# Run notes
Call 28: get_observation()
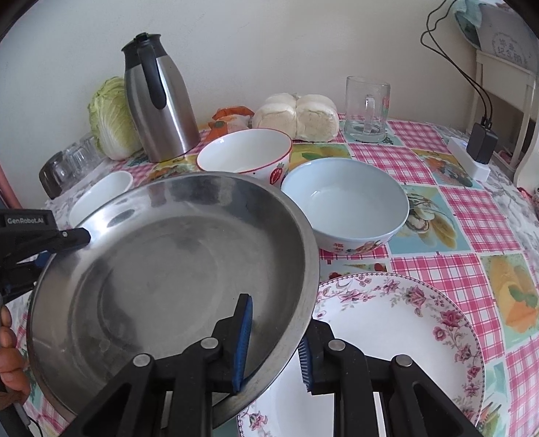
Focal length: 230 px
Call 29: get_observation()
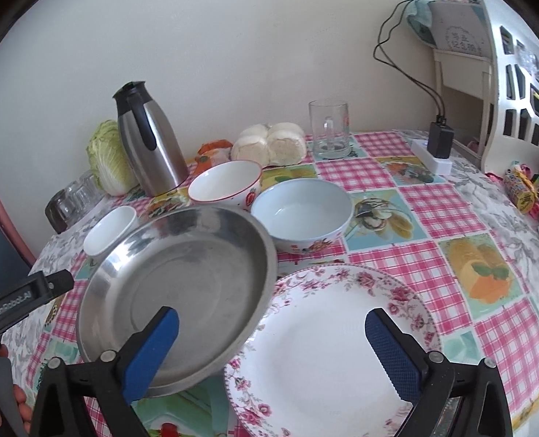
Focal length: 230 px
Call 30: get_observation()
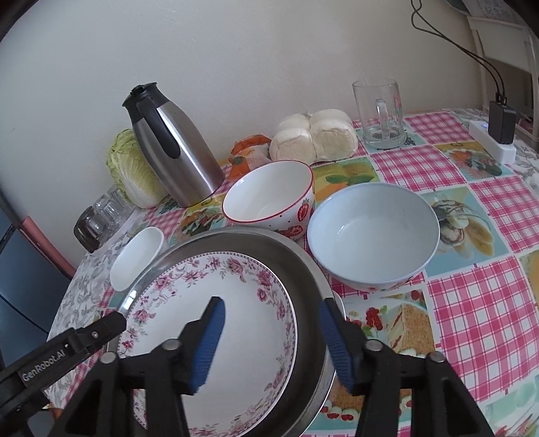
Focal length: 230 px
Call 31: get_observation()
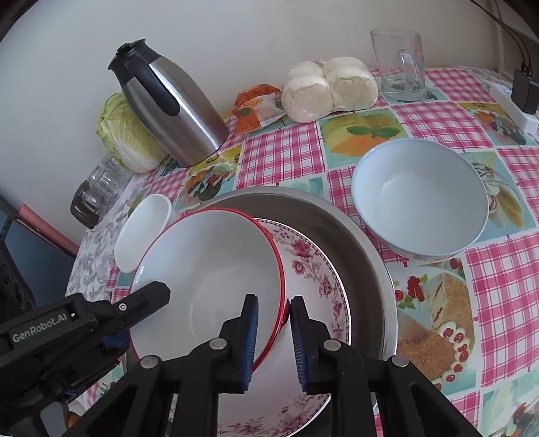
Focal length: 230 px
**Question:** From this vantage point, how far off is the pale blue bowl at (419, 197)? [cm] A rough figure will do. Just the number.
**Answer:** 16

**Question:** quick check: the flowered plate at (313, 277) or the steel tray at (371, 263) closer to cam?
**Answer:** steel tray

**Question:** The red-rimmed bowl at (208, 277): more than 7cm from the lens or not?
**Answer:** Yes

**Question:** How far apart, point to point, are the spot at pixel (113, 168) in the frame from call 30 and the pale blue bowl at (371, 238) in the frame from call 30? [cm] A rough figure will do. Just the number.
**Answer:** 54

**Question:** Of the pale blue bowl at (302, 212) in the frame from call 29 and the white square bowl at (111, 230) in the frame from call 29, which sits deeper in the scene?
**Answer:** white square bowl

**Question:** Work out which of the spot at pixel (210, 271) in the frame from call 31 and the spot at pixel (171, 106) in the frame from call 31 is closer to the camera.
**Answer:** spot at pixel (210, 271) in the frame from call 31

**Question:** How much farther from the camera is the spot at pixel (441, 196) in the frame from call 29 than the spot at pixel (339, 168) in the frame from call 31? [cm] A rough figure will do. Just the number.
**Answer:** 5

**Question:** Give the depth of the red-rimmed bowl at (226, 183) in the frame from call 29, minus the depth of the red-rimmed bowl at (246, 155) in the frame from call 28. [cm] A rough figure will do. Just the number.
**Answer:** 7

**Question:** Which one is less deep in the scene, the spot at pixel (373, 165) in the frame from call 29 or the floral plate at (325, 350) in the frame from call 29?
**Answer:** floral plate at (325, 350) in the frame from call 29

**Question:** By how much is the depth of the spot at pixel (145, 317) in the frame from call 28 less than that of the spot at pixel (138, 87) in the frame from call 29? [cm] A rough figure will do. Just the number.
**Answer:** 23

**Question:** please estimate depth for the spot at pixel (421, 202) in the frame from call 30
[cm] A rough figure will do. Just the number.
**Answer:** 17

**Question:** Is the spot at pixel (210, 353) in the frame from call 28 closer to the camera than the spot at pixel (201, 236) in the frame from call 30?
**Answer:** Yes

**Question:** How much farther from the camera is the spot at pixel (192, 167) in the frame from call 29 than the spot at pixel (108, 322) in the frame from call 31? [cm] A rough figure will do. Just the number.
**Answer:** 47

